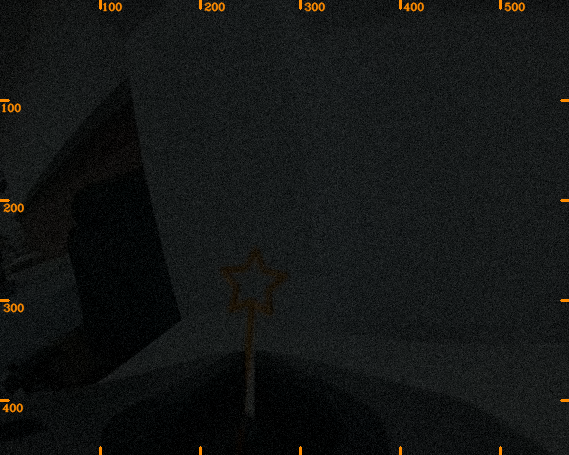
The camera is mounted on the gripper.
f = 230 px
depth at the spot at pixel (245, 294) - 450 millimeters.
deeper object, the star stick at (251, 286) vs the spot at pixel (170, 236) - The spot at pixel (170, 236).
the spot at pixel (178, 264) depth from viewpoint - 527 millimeters.
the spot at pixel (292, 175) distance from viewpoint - 351 millimeters.
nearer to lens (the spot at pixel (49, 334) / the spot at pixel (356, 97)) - The spot at pixel (356, 97).
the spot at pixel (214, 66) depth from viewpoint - 354 millimeters.
